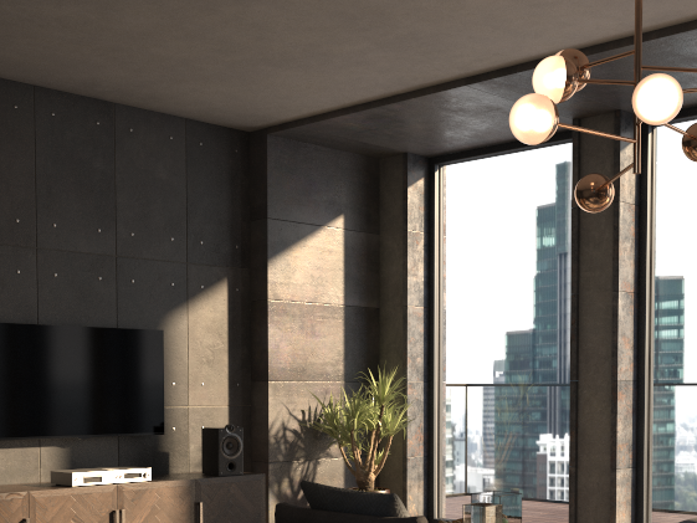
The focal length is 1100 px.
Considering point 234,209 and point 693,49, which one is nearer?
point 693,49

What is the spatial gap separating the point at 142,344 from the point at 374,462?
200 cm

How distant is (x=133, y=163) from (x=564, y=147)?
3.07m

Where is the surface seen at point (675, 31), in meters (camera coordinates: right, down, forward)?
(1.72, -1.19, 6.00)

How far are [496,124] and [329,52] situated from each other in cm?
187

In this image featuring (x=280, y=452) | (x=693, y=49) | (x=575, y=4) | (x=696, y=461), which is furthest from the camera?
(x=280, y=452)

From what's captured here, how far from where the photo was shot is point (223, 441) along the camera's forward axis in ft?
24.3

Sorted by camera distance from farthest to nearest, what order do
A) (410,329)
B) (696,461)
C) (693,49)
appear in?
(410,329)
(696,461)
(693,49)

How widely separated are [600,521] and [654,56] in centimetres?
305

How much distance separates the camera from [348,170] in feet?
29.1

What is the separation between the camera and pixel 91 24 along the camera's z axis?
6.07m

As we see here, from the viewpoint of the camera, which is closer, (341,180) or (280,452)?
(280,452)

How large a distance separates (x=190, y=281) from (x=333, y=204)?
4.64ft

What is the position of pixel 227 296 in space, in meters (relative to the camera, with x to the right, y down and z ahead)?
(-0.88, 0.26, 8.15)

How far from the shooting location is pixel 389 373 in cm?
886

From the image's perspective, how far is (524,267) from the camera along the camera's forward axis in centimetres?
834

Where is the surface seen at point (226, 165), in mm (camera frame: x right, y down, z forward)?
(-886, -680, 8261)

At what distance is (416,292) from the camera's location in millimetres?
8839

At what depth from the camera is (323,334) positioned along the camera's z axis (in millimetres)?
8534

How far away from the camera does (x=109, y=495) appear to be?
6.68m

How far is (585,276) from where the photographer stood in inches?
301

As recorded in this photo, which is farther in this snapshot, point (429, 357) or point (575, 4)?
point (429, 357)

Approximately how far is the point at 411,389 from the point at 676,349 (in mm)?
2211
